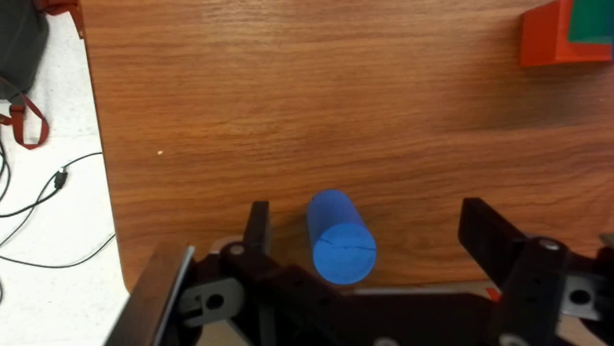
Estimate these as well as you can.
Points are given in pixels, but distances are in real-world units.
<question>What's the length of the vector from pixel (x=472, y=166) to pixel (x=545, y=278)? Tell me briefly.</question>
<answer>The distance from pixel (x=472, y=166) to pixel (x=545, y=278) is 127 mm.</answer>
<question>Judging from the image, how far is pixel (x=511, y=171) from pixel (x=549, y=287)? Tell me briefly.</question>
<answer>The Euclidean distance from pixel (x=511, y=171) to pixel (x=549, y=287) measures 140 mm.</answer>
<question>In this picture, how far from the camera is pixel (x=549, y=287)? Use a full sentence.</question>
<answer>The estimated depth of pixel (x=549, y=287) from the camera is 88 mm.</answer>
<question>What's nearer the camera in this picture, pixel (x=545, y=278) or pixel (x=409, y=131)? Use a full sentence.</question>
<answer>Of pixel (x=409, y=131) and pixel (x=545, y=278), the one nearer the lens is pixel (x=545, y=278).</answer>
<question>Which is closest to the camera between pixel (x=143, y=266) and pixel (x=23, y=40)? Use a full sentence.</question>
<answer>Out of pixel (x=143, y=266) and pixel (x=23, y=40), closest to the camera is pixel (x=143, y=266).</answer>
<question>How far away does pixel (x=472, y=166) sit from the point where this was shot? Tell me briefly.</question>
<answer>The range from the camera to pixel (x=472, y=166) is 210 mm.</answer>
